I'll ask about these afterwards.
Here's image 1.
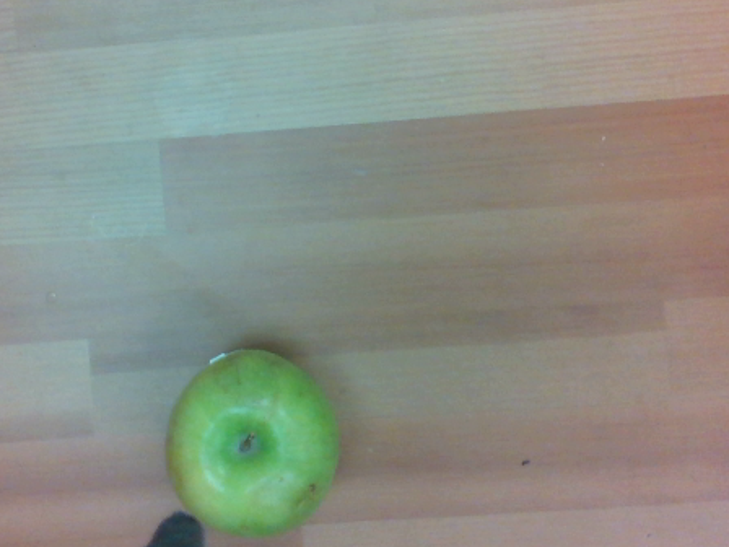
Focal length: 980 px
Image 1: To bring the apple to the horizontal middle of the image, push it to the right.
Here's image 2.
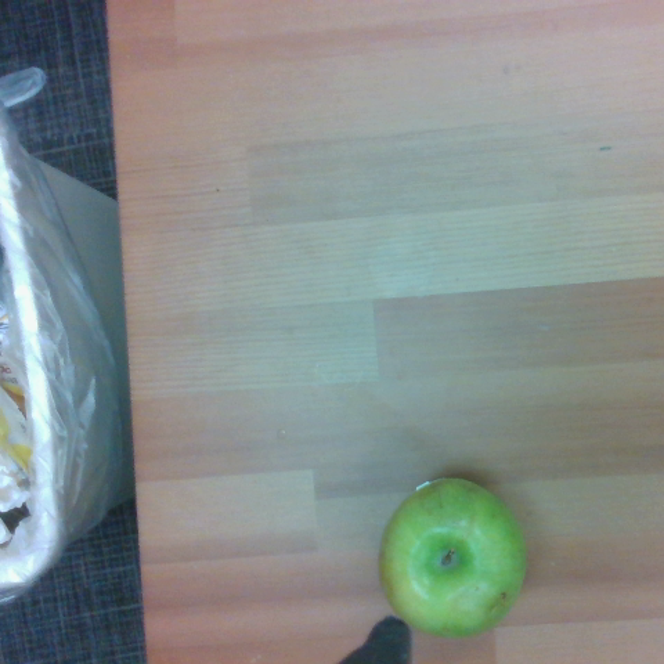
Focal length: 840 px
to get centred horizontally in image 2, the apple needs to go left.
